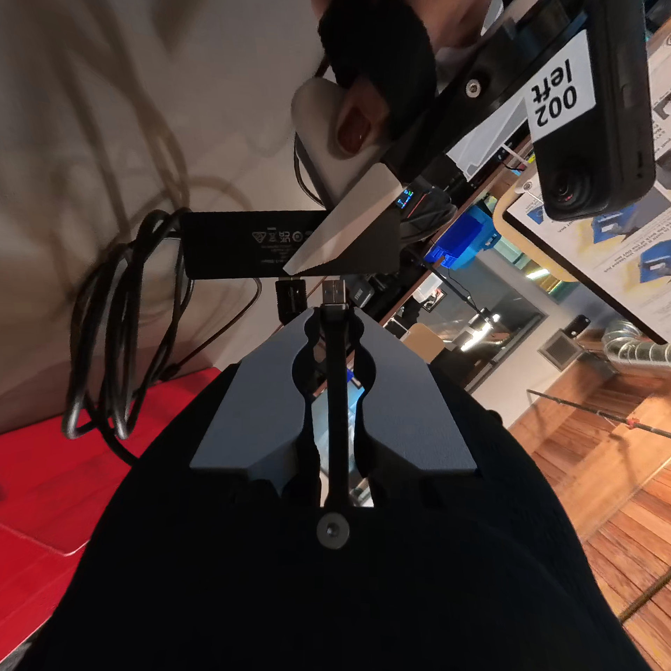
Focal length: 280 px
Need to know the nearer one: point 543,127 or point 15,246.

point 15,246

the depth at point 656,392? (Unit: mm)

2503

Compute the depth of point 17,106 in camera coordinates. (Unit: mm)

98

Compute the depth of point 130,150 in camera coordinates. (Unit: mm)

135

